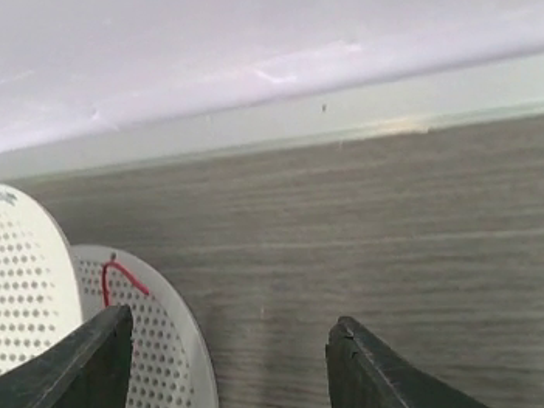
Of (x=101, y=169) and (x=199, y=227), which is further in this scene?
(x=101, y=169)

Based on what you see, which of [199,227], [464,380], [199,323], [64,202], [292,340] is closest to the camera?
[464,380]

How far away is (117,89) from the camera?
0.306 meters

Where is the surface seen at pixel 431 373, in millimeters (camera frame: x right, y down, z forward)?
(46, 49, 175)

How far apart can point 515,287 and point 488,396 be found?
0.105 ft

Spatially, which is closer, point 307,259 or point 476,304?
point 476,304

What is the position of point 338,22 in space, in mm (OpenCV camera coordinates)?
(25, -68, 237)

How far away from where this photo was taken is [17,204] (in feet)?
0.658

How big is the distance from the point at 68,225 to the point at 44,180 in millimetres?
49

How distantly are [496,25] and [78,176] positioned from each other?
205mm

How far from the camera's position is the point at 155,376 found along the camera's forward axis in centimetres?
22.2

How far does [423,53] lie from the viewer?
236 mm

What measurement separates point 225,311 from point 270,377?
3.3cm

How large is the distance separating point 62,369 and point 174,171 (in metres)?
0.175

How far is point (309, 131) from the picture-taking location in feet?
0.814

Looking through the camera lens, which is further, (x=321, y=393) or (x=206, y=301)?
(x=206, y=301)

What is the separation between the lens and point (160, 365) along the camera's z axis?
22.4cm

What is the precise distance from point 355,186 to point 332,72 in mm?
60

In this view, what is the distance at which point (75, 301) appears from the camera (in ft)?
0.541

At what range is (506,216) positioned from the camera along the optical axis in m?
0.187

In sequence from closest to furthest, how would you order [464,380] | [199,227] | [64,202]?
[464,380] < [199,227] < [64,202]

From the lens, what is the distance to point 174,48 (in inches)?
10.54

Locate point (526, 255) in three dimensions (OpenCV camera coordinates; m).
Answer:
(0.073, 0.015, 0.178)
